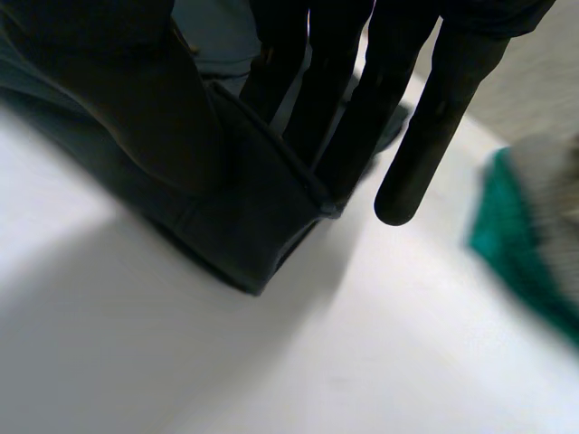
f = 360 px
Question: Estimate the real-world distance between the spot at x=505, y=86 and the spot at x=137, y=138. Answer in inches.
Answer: I'd say 25.8 in.

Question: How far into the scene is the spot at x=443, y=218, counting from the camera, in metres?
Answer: Somewhere near 0.285 m.

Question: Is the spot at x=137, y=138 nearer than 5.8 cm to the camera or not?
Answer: No

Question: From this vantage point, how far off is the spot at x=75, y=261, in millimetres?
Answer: 123 mm from the camera.

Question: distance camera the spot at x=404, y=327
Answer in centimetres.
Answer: Roughly 18.3 cm from the viewpoint.

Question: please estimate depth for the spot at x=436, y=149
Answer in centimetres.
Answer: Somewhere near 11.9 cm.

